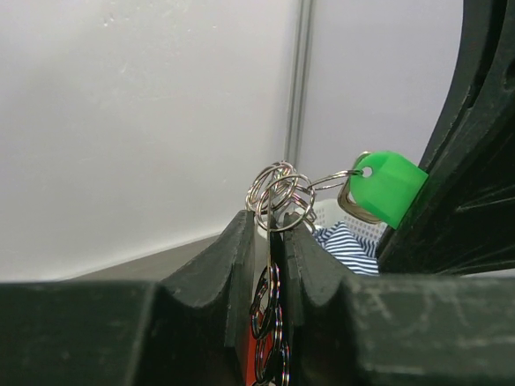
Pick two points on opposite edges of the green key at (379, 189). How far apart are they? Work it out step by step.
Physical span ≈ 2.2 cm
Edge pixels: (366, 210), (402, 155)
Apparent span = √((402 - 366)² + (210 - 155)²) = 66 px
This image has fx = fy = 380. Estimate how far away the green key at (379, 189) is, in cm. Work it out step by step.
Distance from the camera = focal length × physical span / apparent span = 380 × 2.2 / 66 = 12.7 cm
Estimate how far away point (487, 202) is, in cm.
11.9
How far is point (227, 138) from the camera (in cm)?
88.4
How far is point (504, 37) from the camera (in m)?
0.112
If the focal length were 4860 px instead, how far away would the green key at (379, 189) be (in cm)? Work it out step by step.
Distance from the camera = focal length × physical span / apparent span = 4860 × 2.2 / 66 = 162.0 cm
